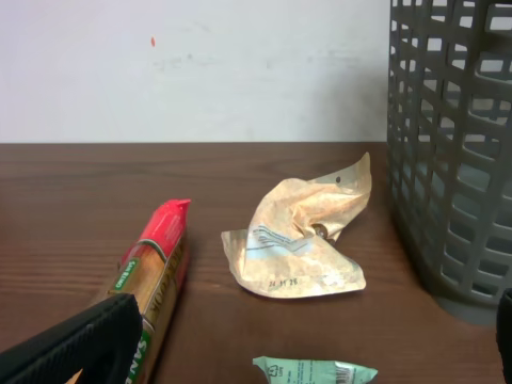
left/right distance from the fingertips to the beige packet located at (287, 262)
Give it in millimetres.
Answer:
Left by 13 millimetres.
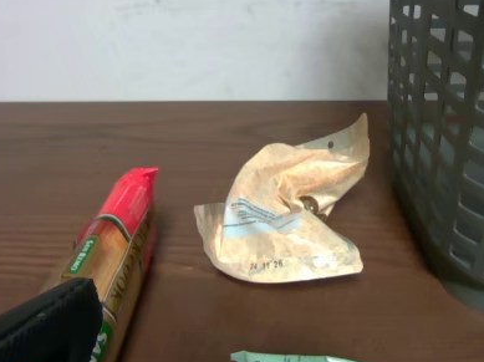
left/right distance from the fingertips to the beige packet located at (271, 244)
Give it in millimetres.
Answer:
Left by 13 millimetres.
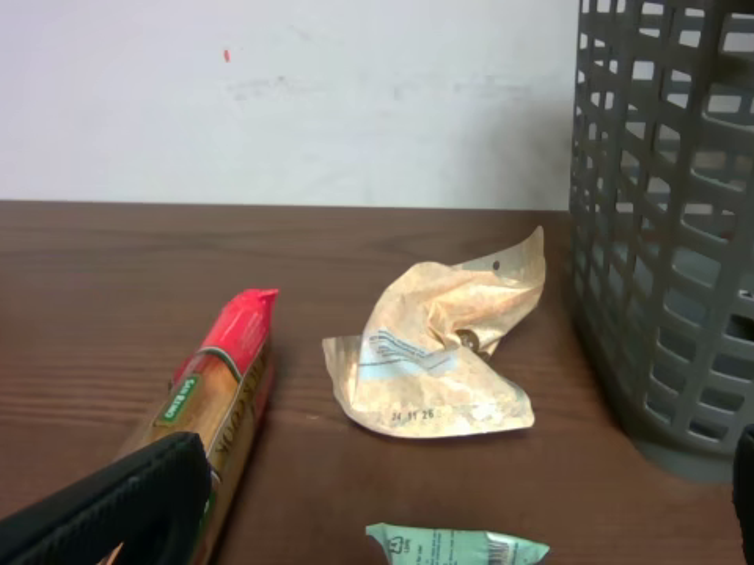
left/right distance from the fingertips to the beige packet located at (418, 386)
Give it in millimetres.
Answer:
Left by 16 millimetres.
